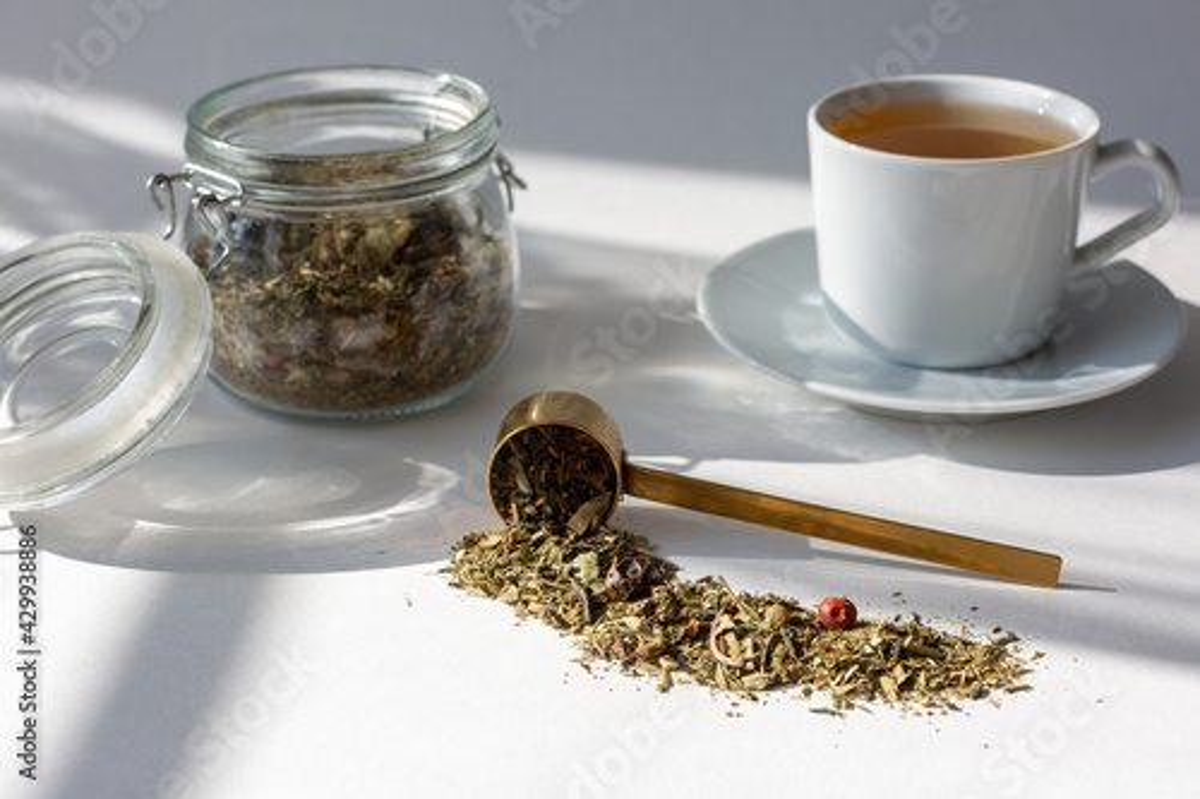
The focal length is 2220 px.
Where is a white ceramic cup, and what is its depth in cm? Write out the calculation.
Position in the image: (963, 224)
Edge pixels: (819, 253), (1174, 185)
Size in the image = sqrt((1174 - 819)^2 + (253 - 185)^2) = 361 px
Physical size: about 11.0 cm
Distance from the camera = focal length * physical size / size in the image = 2220 * 11.0 / 361 = 67.6 cm
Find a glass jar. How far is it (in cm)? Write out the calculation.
Position in the image: (349, 236)
Edge pixels: (296, 73), (411, 409)
Size in the image = sqrt((411 - 296)^2 + (409 - 73)^2) = 355 px
Physical size: about 10.8 cm
Distance from the camera = focal length * physical size / size in the image = 2220 * 10.8 / 355 = 67.5 cm
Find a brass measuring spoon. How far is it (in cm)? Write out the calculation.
Position in the image: (738, 497)
Edge pixels: (498, 435), (1054, 579)
Size in the image = sqrt((1054 - 498)^2 + (579 - 435)^2) = 574 px
Physical size: about 16.4 cm
Distance from the camera = focal length * physical size / size in the image = 2220 * 16.4 / 574 = 63.4 cm
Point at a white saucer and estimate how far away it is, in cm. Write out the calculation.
Position in the image: (853, 375)
Edge pixels: (704, 322), (1170, 356)
Size in the image = sqrt((1170 - 704)^2 + (356 - 322)^2) = 467 px
Physical size: about 14.7 cm
Distance from the camera = focal length * physical size / size in the image = 2220 * 14.7 / 467 = 69.9 cm
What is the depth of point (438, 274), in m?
0.68
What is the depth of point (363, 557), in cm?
63.6
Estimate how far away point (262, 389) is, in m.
0.69
